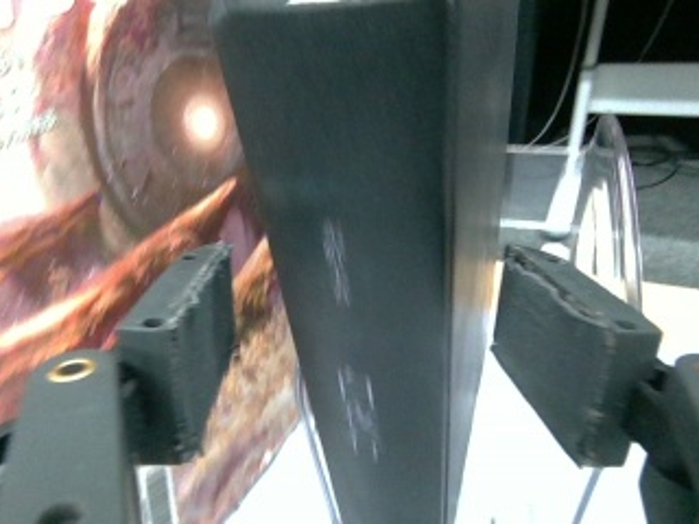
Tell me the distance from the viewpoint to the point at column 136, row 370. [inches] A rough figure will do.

Approximately 3 in

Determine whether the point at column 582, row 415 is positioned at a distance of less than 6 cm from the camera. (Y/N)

N

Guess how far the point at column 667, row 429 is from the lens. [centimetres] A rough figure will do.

Approximately 7 cm

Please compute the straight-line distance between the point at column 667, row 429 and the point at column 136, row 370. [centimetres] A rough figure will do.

Approximately 8 cm

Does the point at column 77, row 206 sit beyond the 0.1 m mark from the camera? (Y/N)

Y

